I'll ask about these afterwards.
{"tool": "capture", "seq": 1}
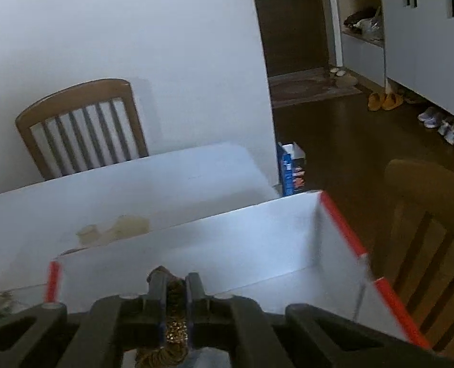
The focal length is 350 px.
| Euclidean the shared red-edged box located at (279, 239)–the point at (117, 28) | 1.08 m |
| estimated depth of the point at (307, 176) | 1.85 m |
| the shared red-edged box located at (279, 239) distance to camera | 0.37 m |
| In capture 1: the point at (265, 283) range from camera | 0.39 m |
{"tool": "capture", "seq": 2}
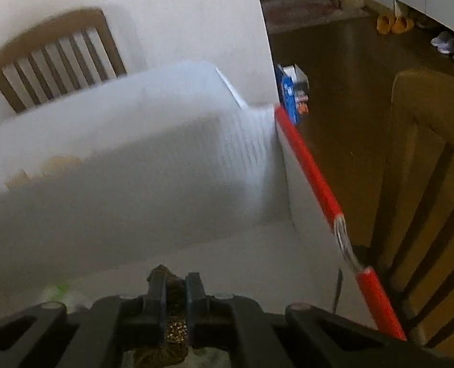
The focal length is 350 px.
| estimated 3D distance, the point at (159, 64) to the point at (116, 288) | 1.12 m |
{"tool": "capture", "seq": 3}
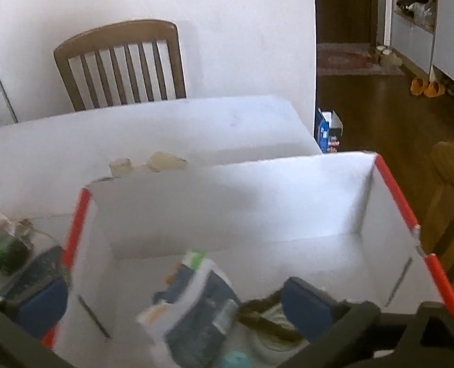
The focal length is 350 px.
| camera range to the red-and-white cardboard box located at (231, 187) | 0.33 m |
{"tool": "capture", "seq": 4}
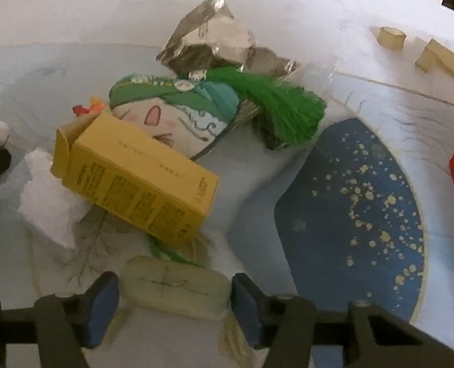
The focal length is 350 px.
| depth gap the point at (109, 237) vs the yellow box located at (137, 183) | 0.03 m |
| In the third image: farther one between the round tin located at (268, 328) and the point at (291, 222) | the point at (291, 222) |
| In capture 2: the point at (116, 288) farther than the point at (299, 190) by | 0.06 m |
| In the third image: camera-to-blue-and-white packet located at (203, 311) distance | 0.29 m |
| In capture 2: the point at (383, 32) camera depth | 2.03 m |
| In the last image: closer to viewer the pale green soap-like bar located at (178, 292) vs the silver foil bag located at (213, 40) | the pale green soap-like bar |
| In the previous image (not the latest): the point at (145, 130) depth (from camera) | 0.58 m |
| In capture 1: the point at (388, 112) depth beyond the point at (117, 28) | 1.17 m |
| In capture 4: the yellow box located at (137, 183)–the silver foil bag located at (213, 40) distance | 0.12 m |
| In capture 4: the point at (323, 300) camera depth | 0.18 m |
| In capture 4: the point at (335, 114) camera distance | 0.26 m |
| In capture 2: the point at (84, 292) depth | 0.27 m |
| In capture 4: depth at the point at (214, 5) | 0.26 m |
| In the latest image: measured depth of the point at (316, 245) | 0.20 m |
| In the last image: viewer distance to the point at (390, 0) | 0.42 m |
